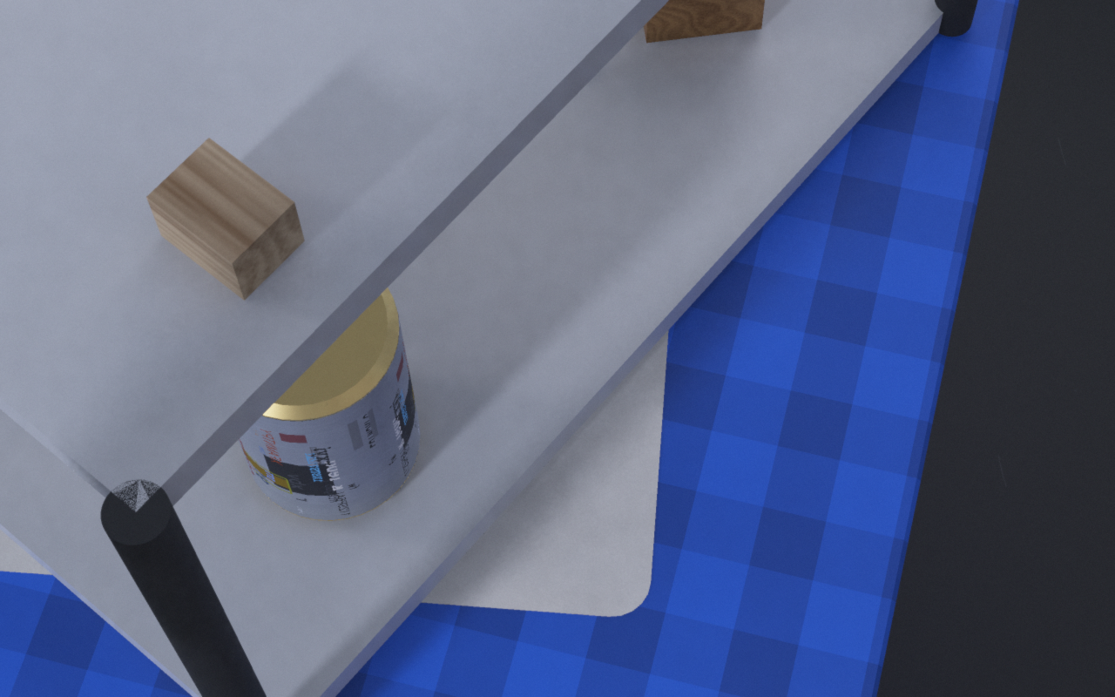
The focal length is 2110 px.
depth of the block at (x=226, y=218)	62 cm
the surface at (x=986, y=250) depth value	186 cm
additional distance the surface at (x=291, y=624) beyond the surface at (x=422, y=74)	19 cm
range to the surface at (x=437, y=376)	91 cm
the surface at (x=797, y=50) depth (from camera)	98 cm
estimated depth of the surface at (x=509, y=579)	89 cm
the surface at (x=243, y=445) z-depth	84 cm
